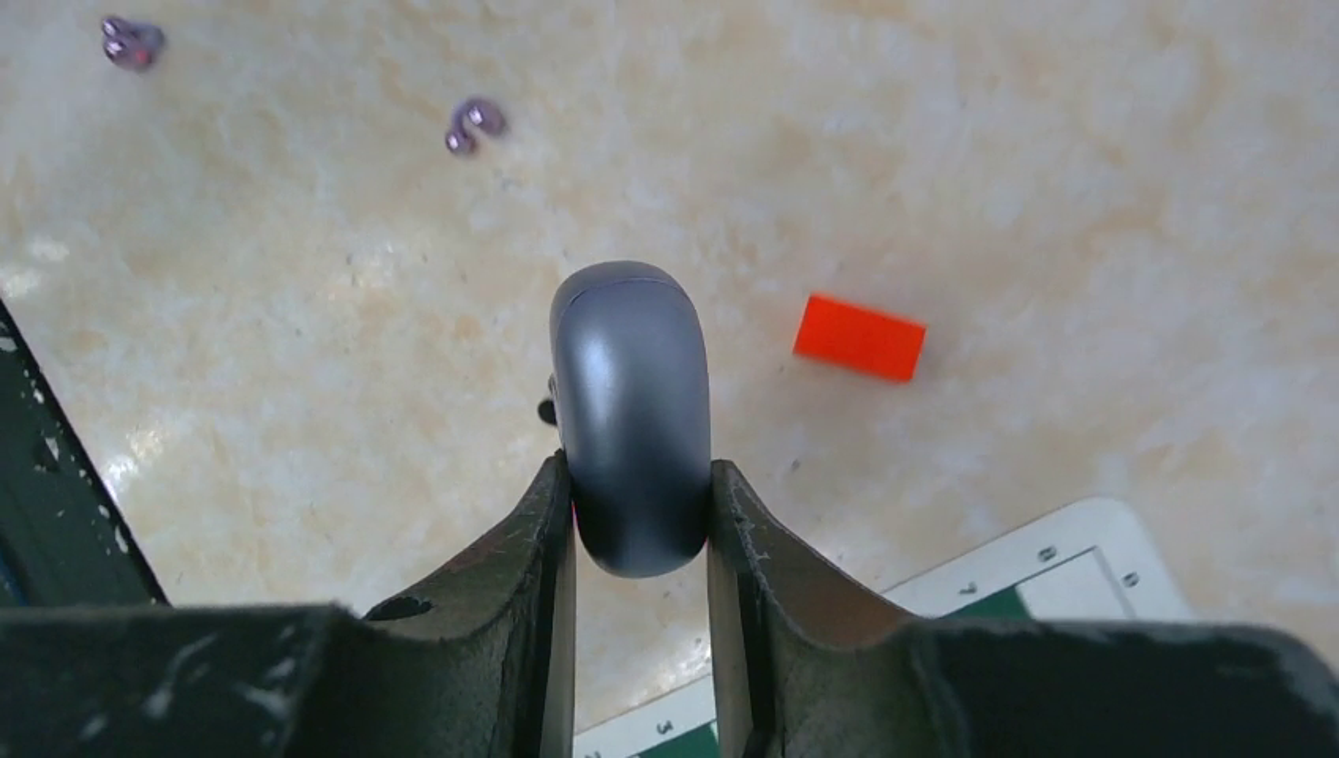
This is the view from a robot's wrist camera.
the red block seen at (858, 338) aperture needed: 3 cm
distance camera to the red block seen at (858, 338): 28 cm
the red block seen at (858, 338) length: 5 cm
